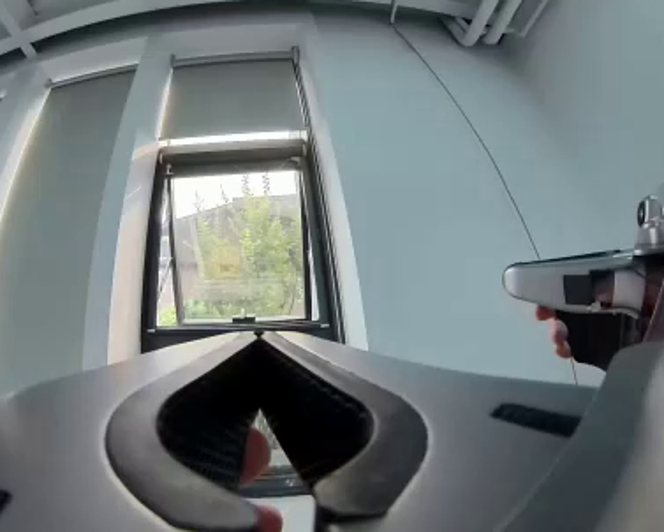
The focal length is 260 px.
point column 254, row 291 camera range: 1.323 m
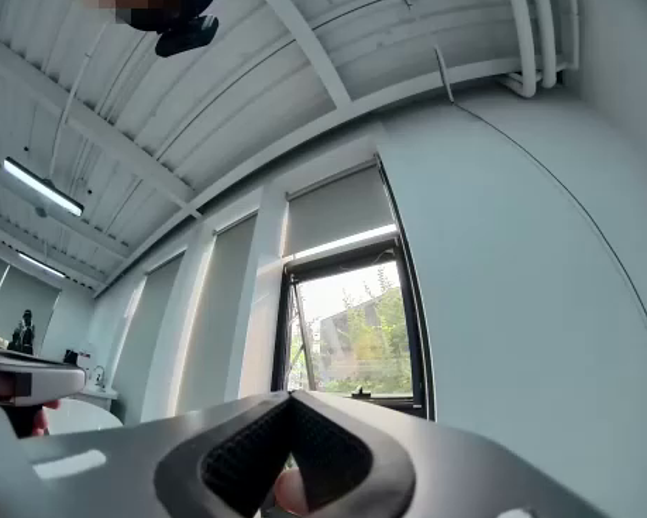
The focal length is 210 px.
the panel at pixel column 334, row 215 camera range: 1.380 m
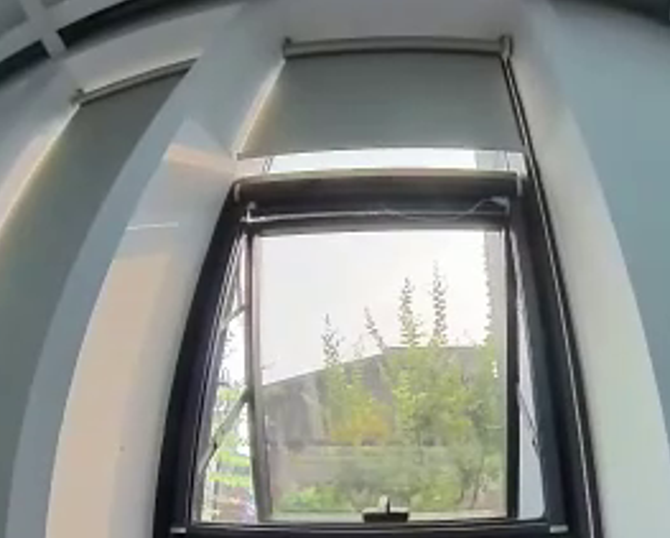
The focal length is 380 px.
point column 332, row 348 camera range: 0.996 m
